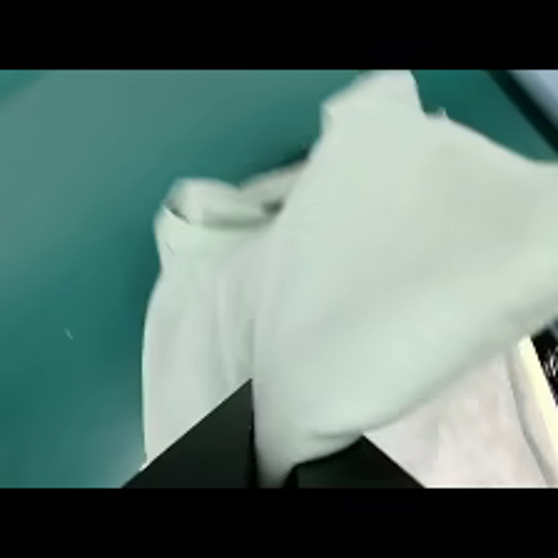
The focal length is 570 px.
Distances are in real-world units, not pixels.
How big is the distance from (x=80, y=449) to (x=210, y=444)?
16.97 inches

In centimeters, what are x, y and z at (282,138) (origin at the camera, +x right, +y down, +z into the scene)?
(3.8, -15.9, 52.9)

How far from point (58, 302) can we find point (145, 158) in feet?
0.53

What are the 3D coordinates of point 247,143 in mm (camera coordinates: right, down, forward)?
(5, -156, 533)

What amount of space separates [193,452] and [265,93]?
0.48 metres

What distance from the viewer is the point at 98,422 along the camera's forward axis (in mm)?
520

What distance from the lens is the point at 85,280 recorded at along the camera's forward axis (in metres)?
0.55

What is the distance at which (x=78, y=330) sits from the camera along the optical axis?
21.45 inches

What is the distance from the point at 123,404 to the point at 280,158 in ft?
0.88

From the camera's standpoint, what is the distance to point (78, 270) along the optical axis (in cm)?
55.4

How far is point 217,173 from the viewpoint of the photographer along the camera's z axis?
534 mm

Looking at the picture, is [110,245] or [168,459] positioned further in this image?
[110,245]

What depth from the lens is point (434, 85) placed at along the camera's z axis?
0.52 m

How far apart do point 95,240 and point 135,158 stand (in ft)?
0.29

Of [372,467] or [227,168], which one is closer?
[372,467]

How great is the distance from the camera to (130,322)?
0.53 meters

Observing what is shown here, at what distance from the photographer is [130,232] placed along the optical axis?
54.0cm

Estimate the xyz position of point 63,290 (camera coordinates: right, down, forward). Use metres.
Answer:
(-0.173, -0.019, 0.555)

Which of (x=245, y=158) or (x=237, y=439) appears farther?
(x=245, y=158)

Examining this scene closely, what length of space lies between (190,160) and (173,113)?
50mm

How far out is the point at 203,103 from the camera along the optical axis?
54.6 centimetres
